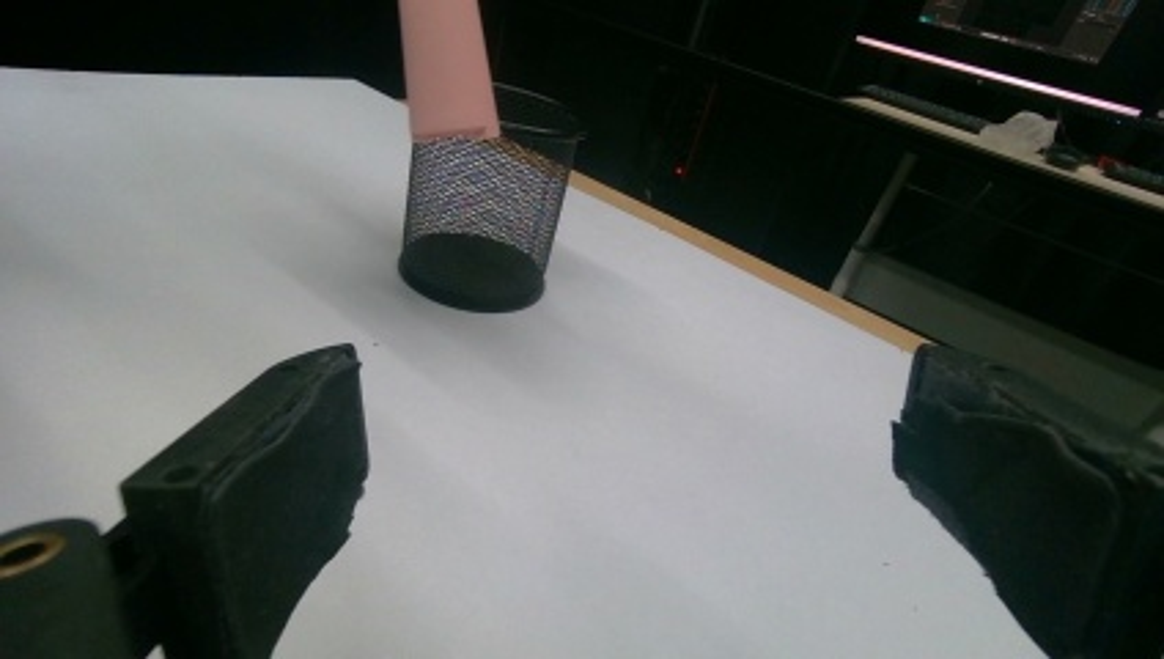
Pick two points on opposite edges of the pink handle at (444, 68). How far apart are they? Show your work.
Physical size ≈ 2.5 cm
Endpoints: (407, 72), (487, 65)
Size in the image = sqrt((487 - 407)^2 + (72 - 65)^2) = 80 px
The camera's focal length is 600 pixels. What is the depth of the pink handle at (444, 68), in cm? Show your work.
Distance from the camera = focal length * physical size / size in the image = 600 * 2.5 / 80 = 18.8 cm
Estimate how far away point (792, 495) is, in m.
0.250
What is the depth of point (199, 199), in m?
0.341
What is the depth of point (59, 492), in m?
0.172
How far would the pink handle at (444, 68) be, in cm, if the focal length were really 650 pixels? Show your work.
Distance from the camera = focal length * physical size / size in the image = 650 * 2.5 / 80 = 20.3 cm
